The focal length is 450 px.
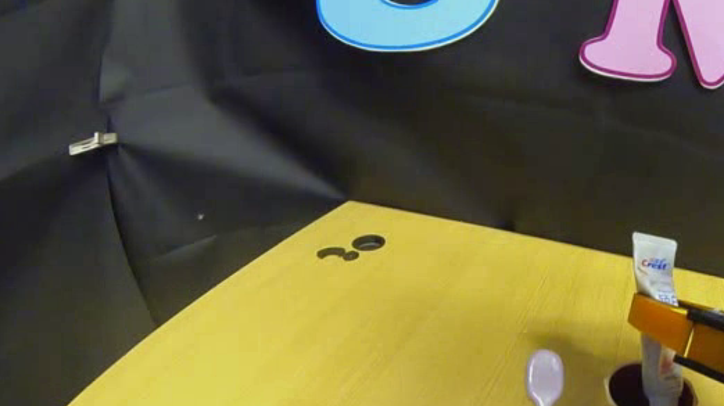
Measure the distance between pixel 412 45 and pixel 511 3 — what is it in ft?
0.487

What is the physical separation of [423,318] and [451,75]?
370 mm

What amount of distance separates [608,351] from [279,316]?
0.410 meters

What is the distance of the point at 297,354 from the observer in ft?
1.570

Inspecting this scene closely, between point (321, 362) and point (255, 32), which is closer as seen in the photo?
point (321, 362)

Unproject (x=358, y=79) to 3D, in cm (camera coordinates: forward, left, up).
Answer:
(68.3, 1.9, 21.8)

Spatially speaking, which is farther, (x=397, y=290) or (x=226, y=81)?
(x=226, y=81)

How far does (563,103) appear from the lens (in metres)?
0.523

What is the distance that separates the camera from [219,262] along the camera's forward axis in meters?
0.847

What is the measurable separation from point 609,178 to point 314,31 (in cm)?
52.0

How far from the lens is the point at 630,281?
0.538 m

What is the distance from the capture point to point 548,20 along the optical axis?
0.477 meters

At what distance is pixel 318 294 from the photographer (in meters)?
0.594

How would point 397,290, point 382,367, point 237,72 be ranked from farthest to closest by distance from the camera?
point 237,72 > point 397,290 > point 382,367

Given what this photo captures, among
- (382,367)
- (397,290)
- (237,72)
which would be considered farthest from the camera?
(237,72)

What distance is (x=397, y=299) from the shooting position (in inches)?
22.18

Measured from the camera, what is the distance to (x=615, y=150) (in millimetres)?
513

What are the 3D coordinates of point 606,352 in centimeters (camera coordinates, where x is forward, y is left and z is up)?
(41.2, -26.7, -18.9)

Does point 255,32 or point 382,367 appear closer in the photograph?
point 382,367

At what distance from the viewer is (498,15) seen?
0.508 meters

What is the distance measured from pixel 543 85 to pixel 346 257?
1.307ft

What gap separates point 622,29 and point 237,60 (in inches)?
23.94

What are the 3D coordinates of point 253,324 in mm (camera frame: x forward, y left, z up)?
(541, 148, -162)
